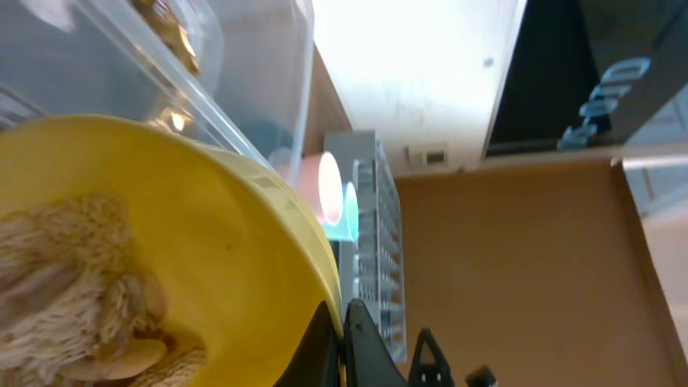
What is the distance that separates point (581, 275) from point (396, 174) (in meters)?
0.648

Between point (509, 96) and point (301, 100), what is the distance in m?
0.760

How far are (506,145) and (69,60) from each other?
113.0 cm

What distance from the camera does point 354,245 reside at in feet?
2.006

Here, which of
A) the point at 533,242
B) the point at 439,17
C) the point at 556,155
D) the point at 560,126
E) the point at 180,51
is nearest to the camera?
the point at 180,51

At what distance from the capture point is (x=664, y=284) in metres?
1.041

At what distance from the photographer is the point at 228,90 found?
299mm

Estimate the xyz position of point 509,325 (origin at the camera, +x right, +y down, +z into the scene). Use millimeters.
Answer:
(477, 379, 1005)

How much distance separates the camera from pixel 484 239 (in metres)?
1.111

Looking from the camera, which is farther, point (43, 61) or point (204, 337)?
point (43, 61)

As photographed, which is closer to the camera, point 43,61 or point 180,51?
point 43,61

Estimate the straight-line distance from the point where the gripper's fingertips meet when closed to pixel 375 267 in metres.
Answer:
0.511

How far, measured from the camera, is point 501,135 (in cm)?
104.1

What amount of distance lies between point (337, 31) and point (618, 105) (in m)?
0.787

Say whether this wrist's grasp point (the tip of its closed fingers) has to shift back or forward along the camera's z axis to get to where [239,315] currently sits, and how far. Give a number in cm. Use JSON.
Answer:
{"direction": "forward", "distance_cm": 3.7}

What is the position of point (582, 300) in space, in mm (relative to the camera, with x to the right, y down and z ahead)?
(688, 307, 1001)

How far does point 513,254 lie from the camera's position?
1.081 meters

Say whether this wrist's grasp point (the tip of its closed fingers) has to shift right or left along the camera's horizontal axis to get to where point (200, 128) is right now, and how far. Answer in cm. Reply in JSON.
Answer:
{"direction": "left", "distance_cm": 6.6}

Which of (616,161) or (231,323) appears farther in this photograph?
(616,161)

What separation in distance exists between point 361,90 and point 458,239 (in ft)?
1.937

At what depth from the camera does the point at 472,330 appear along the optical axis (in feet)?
3.324

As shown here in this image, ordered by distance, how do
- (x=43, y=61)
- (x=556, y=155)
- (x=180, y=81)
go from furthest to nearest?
(x=556, y=155), (x=43, y=61), (x=180, y=81)

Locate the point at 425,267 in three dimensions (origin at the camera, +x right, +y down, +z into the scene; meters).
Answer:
(0.254, 0.229, 1.098)

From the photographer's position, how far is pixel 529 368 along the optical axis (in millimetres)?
957

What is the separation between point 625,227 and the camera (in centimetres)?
106.1

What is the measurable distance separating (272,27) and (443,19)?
43.4 centimetres

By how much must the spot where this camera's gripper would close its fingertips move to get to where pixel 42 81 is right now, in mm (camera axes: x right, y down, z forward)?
(-156, -92, 84)
